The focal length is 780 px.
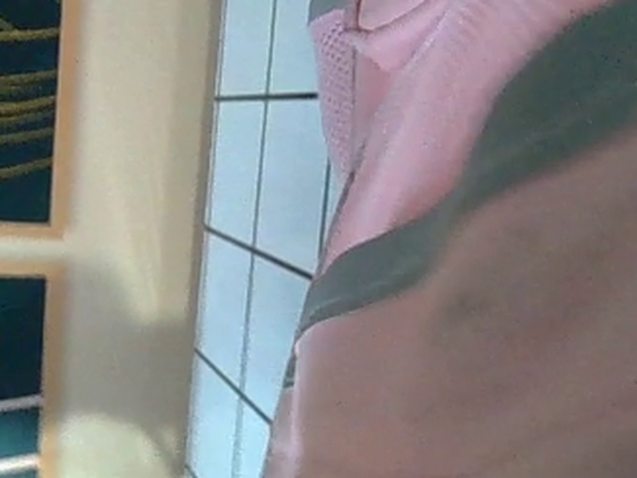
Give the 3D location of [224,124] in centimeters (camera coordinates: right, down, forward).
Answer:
(-7.0, -8.5, 58.0)

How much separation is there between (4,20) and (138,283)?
9.25 inches

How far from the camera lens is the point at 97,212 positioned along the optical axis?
0.646m

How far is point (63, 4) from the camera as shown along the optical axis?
61.0 centimetres

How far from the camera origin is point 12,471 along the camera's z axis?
65.1cm

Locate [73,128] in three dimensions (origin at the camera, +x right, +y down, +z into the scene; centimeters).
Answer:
(-19.9, -8.9, 62.7)

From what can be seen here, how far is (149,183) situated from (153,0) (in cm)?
14.9

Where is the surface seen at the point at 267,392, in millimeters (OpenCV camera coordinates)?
(-32, 97, 485)

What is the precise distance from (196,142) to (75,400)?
24.7cm

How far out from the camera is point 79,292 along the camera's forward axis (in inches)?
25.63

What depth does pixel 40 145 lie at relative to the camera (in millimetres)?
619

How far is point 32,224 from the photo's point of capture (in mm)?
627

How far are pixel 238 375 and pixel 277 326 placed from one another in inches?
3.09

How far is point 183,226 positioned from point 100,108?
0.395ft

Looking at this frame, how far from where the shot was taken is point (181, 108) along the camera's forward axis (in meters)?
0.659

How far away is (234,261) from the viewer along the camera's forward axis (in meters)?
0.552

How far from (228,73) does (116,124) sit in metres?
0.123

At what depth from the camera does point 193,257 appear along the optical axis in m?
0.675
